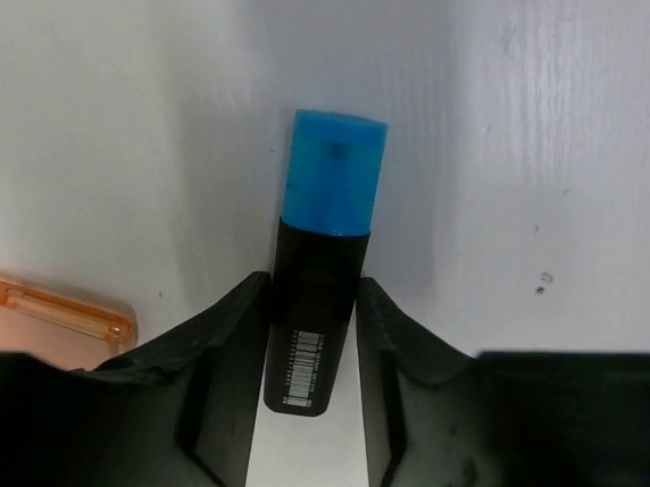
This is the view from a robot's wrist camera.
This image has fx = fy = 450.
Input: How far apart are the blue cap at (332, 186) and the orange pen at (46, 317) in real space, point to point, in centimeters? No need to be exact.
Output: Measured point to point, the blue cap at (332, 186) and the orange pen at (46, 317) are 10 centimeters apart.
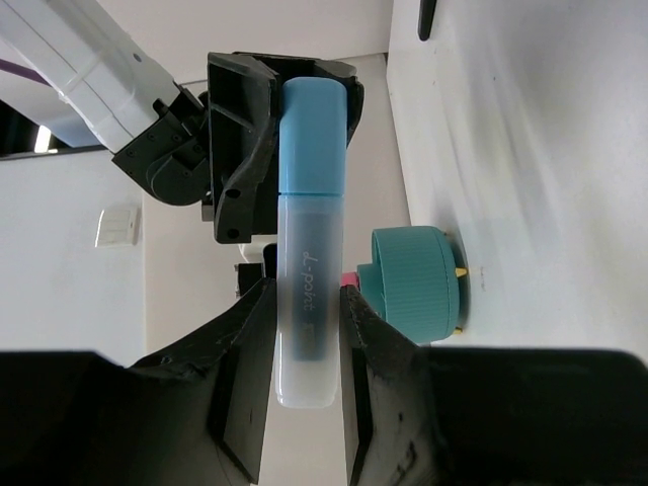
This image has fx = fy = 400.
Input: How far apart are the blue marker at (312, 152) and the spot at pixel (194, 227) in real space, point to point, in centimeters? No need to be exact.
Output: Measured point to point, the blue marker at (312, 152) and the spot at pixel (194, 227) are 70 centimeters apart.
